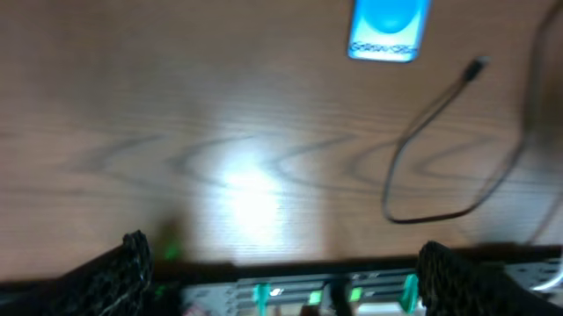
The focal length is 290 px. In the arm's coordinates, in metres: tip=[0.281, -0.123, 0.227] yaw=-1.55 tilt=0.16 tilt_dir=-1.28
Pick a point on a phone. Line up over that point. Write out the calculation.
Phone: at (390, 20)
Going straight down, the gripper lands at: (248, 102)
Error right in the picture: about 0.143 m
Error up in the picture: about 0.083 m
Picture right, in the arm's axes = (cos(yaw), sin(yaw)) = (cos(-1.55), sin(-1.55)) = (0.021, -1.000)
Picture up, in the arm's axes = (-sin(yaw), cos(yaw)) = (1.000, 0.021)
Move = error right * picture right + error up * picture up = 0.143 * (0.021, -1.000) + 0.083 * (1.000, 0.021) = (0.086, -0.141) m
Target = tip + move = (0.281, -0.123) + (0.086, -0.141) = (0.367, -0.264) m
Distance to move = sqrt(0.086^2 + (-0.141)^2) = 0.165 m
Lined up before moving (within 0.02 m)? 0.165 >= 0.02, so no
